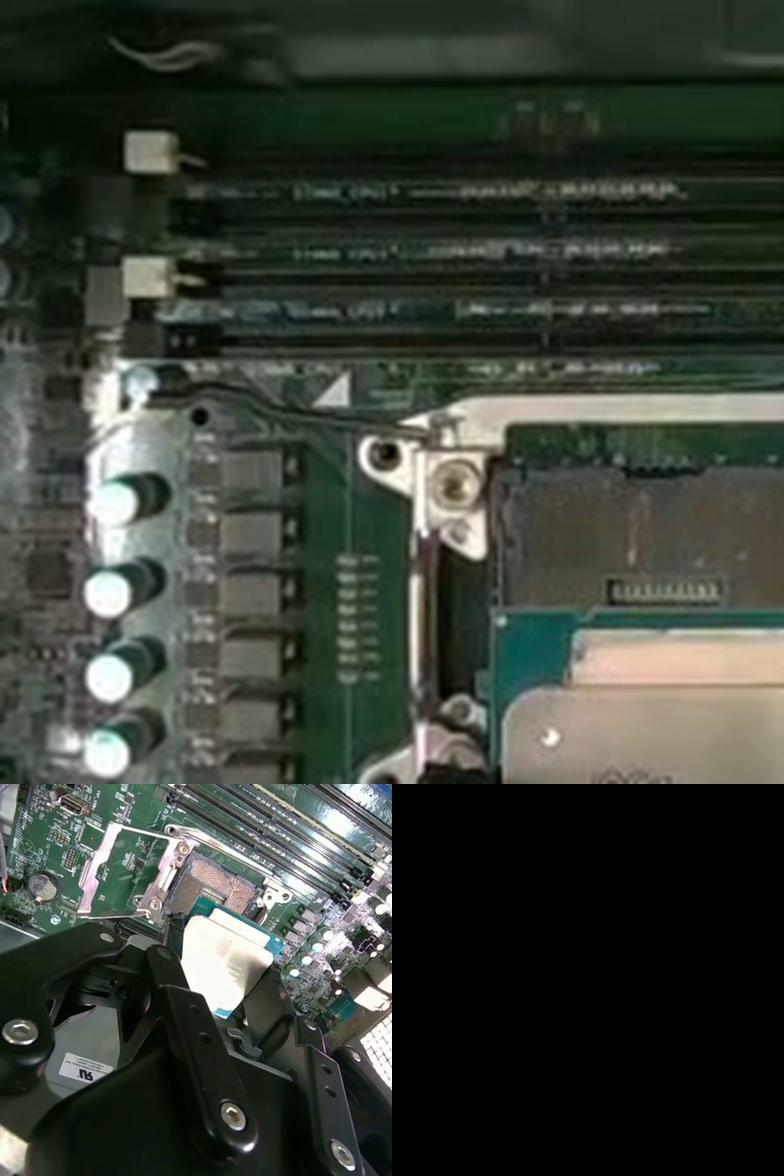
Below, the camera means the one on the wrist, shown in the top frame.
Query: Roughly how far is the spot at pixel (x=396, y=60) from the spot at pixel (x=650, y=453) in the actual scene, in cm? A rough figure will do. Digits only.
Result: 8
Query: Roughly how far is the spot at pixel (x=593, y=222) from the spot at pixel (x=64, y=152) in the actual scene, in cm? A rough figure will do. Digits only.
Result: 9
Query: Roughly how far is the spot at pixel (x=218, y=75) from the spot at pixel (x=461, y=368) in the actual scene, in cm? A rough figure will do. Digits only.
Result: 6
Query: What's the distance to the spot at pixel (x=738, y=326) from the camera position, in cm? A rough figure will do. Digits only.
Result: 25
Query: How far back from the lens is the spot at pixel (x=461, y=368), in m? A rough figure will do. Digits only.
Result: 0.26
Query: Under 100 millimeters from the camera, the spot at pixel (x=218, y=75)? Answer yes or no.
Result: No.
